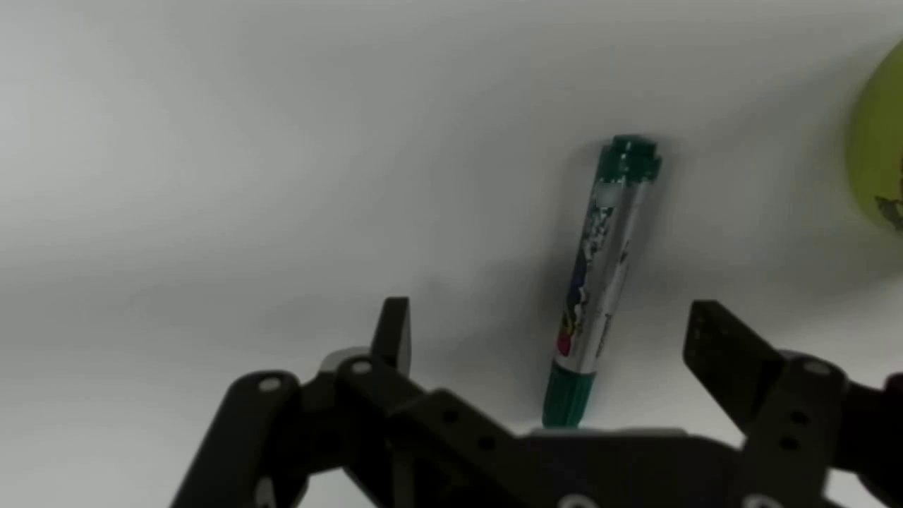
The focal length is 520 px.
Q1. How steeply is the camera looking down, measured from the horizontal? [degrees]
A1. about 69 deg

